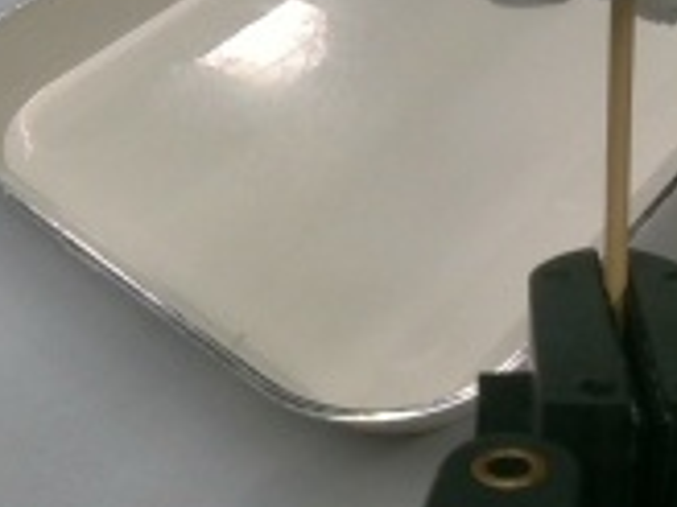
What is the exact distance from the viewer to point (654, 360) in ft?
0.26

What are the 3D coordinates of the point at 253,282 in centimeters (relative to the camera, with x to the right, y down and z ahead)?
(-1.5, 0.6, 18.0)

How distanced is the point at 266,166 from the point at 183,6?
6.5cm

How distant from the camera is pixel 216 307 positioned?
17.8cm

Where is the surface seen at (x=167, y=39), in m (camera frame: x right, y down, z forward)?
(-0.040, -0.053, 0.233)

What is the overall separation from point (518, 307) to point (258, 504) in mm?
57

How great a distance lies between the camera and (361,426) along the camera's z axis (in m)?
0.14

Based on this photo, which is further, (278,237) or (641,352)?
(278,237)

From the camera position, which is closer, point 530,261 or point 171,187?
point 530,261

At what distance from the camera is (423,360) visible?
0.16m

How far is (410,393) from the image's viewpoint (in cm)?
15.7

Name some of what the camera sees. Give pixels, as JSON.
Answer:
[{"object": "wooden skewer", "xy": [621, 125]}]

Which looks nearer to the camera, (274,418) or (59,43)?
(274,418)

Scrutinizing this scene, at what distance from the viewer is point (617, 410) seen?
0.08 meters

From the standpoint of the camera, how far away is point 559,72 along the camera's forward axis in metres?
0.20

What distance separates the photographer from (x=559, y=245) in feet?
0.56

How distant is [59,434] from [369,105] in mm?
94

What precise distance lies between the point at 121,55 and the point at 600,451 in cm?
18.4
